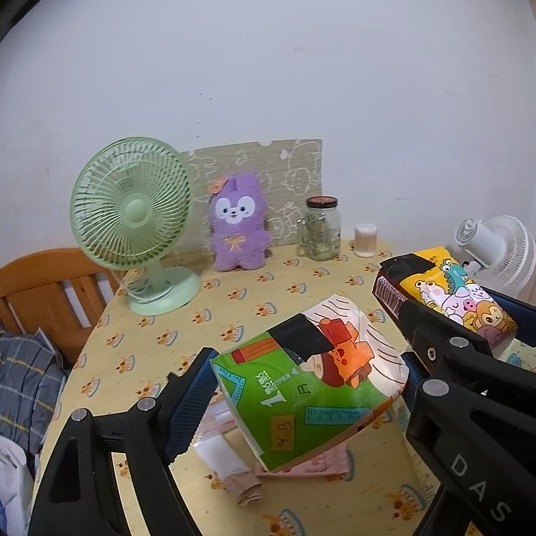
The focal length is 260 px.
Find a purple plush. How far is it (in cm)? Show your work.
Position in the image: (236, 210)
Edges: (211, 225), (264, 219)
Size in pixels = sqrt((264 - 211)**2 + (225 - 219)**2) = 53 px
Physical size ~ 12.0 cm
Distance = focal length * physical size / size in pixels = 260 * 12.0 / 53 = 58.9 cm
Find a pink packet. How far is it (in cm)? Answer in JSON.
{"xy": [333, 462], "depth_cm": 21.1}
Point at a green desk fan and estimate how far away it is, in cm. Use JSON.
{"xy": [131, 196], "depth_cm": 30.1}
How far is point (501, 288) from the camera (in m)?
0.598
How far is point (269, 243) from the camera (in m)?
0.584
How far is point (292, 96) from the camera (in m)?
0.505
